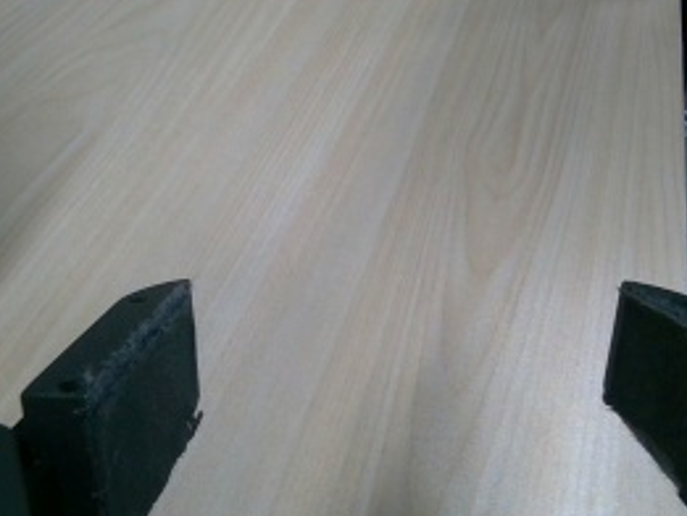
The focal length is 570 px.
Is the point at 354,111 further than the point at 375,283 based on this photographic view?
Yes

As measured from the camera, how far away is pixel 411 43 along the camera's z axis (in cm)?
27.0

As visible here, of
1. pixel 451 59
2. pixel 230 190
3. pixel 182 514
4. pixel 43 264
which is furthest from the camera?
pixel 451 59

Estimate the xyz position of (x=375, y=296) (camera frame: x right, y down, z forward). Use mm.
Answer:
(10, 12, 184)

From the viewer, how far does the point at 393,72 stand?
256mm

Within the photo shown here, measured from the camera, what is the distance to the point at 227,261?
0.623 ft

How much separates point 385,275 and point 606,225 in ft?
0.281

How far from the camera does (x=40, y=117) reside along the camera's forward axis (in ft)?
0.748

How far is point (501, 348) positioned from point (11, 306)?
5.97 inches

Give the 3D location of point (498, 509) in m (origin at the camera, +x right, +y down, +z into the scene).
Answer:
(0.041, 0.066, 0.146)

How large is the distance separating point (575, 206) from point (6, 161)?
0.211 metres

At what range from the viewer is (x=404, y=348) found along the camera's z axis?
173 millimetres

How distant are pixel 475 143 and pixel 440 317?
0.084 meters

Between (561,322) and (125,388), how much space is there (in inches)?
5.76

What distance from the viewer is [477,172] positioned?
0.220 metres

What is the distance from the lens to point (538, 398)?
0.165m

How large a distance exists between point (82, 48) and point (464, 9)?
182 millimetres

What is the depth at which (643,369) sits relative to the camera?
8.7cm

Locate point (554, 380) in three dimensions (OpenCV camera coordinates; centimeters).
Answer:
(6.3, 3.7, 16.9)

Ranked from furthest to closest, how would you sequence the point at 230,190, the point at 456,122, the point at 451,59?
the point at 451,59 > the point at 456,122 > the point at 230,190

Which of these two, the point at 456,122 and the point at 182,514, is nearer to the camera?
the point at 182,514

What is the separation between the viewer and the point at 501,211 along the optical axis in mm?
208

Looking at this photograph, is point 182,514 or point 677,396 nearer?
point 677,396
